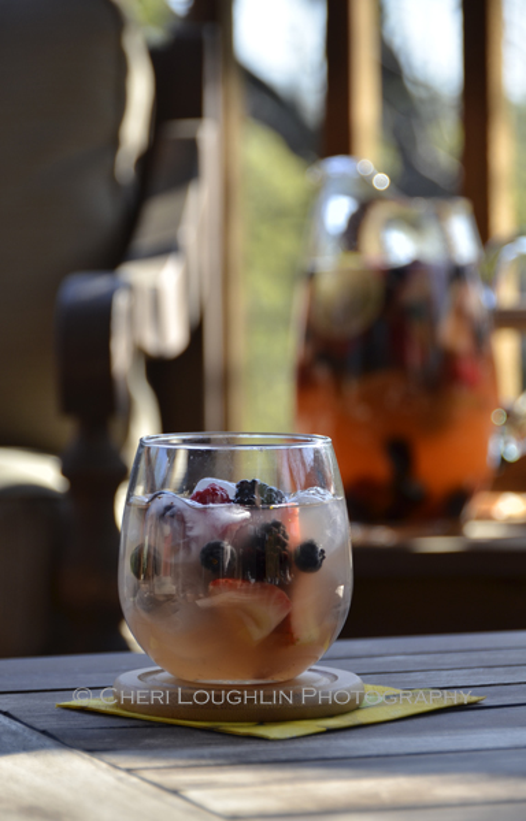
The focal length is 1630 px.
(1) Distance between the stemless wine glass near (234, 556) and the pitcher of sangria near (395, 348) please
A rough figure will do.
Solution: 16 inches
(2) Distance between the blackberry near (267, 554) and the yellow napkin near (291, 730) please
A rough figure will do.
Solution: 3 inches
(3) Let me know the length of the pitcher of sangria near (395, 348). A rough figure will do.
Solution: 9 inches
(4) Which of the yellow napkin near (291, 730) and the strawberry slice near (248, 605) is the physically bigger object?
Solution: the yellow napkin
(5) Which is closer: the blackberry near (267, 554), the pitcher of sangria near (395, 348)?
Solution: the blackberry
(6) Not the length, the width: how wide is the stemless wine glass near (234, 556)? A rough figure will do.
Solution: 4 inches
